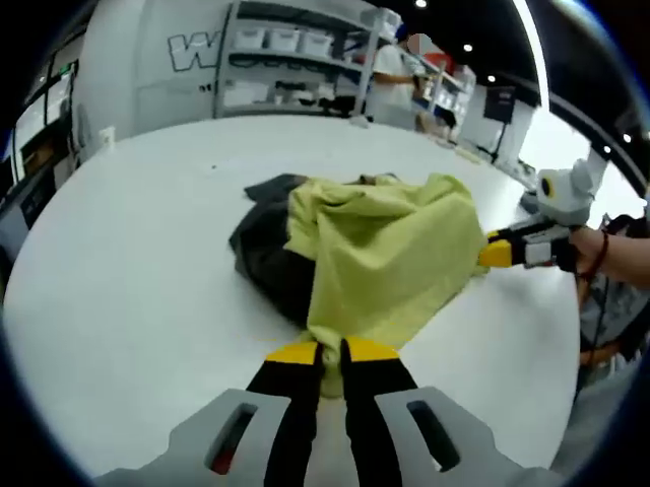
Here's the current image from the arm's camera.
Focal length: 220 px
From the camera, how far is the point at (355, 294)? No need to be exact. Tell me briefly.
Estimated at 118 mm.
How far off is the point at (504, 196) from whoever took this picture? No need to be exact. Tell me briefly.
Approximately 449 mm.
what is distance between the point at (323, 263) and the point at (397, 316)
No need to be exact. Tell me briefly.
About 71 mm.
Please verify whether the lens is less than 200 mm from the point at (424, 349). Yes or no?
yes
Range to the point at (319, 300)? No need to be exact. Answer in a sentence.
The camera is 106 mm from the point at (319, 300).
What's the depth of the point at (323, 263) in this frame? No need to be exact. Tell me briefly.
107 mm.
What distance is the point at (466, 377) from the camera at? No need to be exact. Tell me briefly.
119 mm or so.
